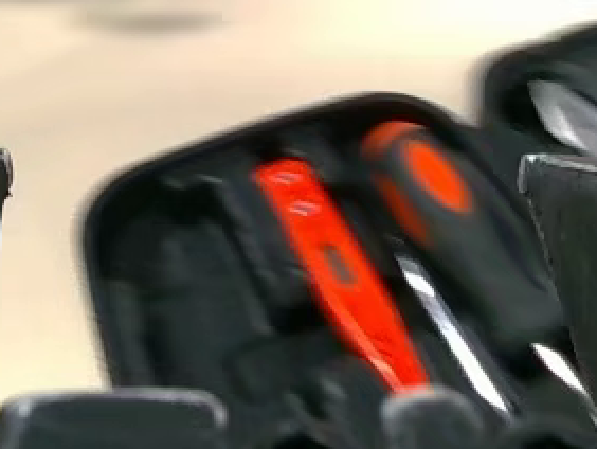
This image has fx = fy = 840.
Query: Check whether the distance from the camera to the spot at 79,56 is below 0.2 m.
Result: No.
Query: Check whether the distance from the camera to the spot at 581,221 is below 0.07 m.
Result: No.
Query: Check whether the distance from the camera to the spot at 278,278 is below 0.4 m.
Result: Yes.
